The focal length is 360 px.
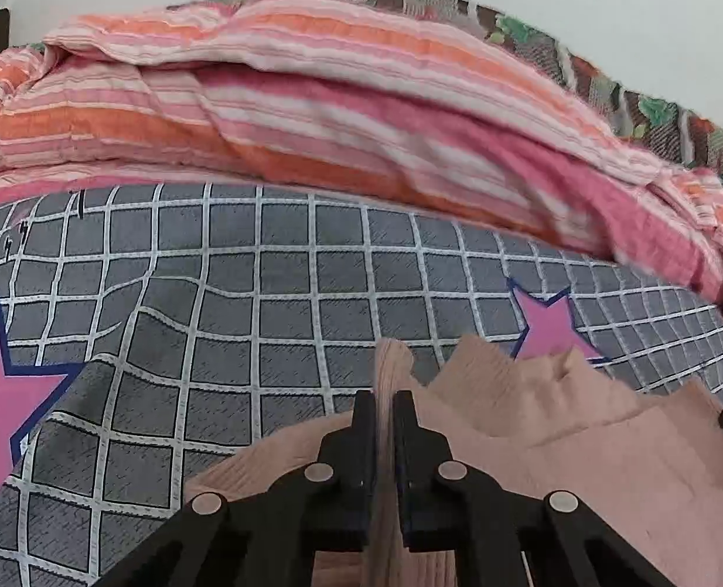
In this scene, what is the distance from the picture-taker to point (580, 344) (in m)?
0.28

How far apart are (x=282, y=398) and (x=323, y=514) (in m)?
0.14

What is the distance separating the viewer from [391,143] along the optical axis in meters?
0.31

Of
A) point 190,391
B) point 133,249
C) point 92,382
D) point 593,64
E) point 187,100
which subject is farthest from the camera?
point 593,64

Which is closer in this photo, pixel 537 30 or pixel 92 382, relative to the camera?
pixel 92 382

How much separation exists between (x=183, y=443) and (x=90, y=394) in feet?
0.19

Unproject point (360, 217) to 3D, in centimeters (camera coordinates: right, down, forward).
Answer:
(-0.1, -6.1, 28.5)

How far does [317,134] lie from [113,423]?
0.28 meters

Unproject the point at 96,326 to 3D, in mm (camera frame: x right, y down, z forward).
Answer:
(-177, 20, 192)

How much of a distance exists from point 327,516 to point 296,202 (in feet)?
0.81

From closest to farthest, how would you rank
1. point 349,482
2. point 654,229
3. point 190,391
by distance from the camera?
1. point 349,482
2. point 190,391
3. point 654,229

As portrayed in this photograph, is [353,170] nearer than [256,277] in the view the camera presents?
No

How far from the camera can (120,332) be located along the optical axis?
17.5cm

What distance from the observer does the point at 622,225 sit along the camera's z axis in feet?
1.13

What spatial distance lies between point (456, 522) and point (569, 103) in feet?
1.53

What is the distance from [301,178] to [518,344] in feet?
0.79

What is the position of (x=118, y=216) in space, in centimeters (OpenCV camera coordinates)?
(-19.2, -6.2, 23.3)

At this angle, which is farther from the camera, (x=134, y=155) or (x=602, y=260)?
(x=602, y=260)

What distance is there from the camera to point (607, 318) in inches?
12.30

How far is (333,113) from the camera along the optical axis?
0.29 meters

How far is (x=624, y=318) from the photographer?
0.32m

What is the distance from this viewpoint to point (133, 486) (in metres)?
0.13

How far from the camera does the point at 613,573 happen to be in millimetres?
39
